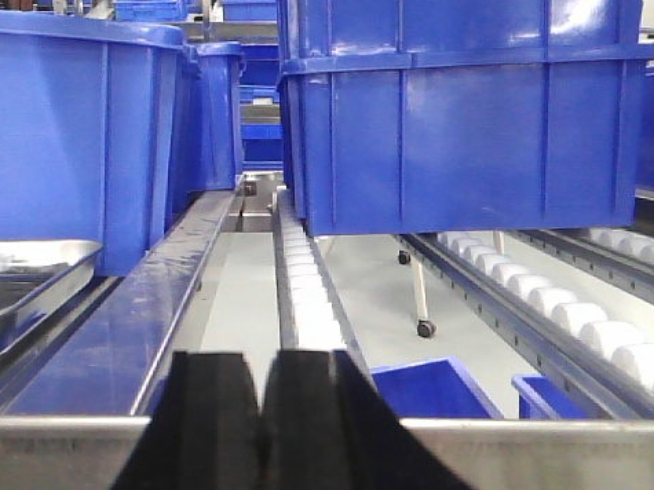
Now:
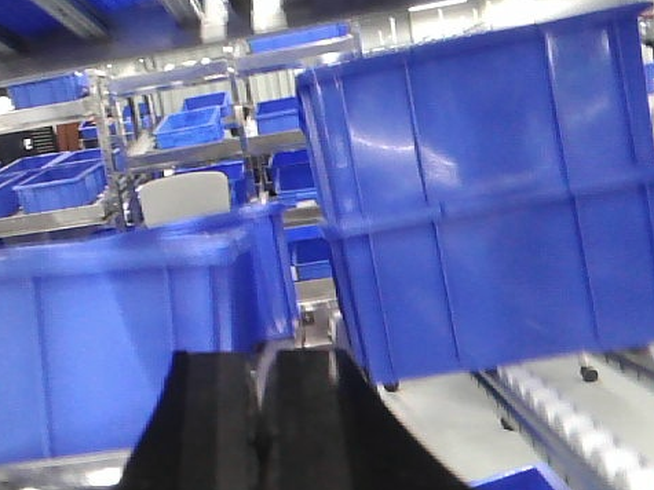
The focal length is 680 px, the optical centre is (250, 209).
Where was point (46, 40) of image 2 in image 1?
out of view
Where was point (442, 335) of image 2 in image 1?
[388, 193]
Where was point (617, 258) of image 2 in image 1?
[579, 137]
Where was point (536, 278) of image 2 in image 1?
[494, 147]
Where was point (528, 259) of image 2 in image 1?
[490, 125]
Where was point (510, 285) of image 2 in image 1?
[466, 151]
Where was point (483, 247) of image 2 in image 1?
[448, 106]
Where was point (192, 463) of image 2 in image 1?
on the gripper
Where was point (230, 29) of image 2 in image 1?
out of view
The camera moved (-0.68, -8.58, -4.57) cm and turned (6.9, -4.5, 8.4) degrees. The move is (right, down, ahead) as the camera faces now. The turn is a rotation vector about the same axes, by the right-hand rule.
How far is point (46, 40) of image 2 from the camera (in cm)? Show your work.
In image 1: out of view, so can't triangulate
Depth by eye ≈ 120.2 cm
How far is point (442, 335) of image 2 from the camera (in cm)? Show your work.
In image 1: (388, 193)
Lens distortion: small
Corrected for the turn = (388, 193) rotated by (-6.9, 4.5, -8.4) degrees = (447, 251)
Parallax in y = 251 - 335 = -84 px
Pixels from centre = 251 - 209 = 42 px
Depth = (focal length * move down - pixels from centre * move ahead) / parallax = (680 * (-8.58) - 42 * (-4.57)) / (-84) = (-5834.4 - (-191.94)) / (-84) = -5642.46 / (-84) = 67.2 cm
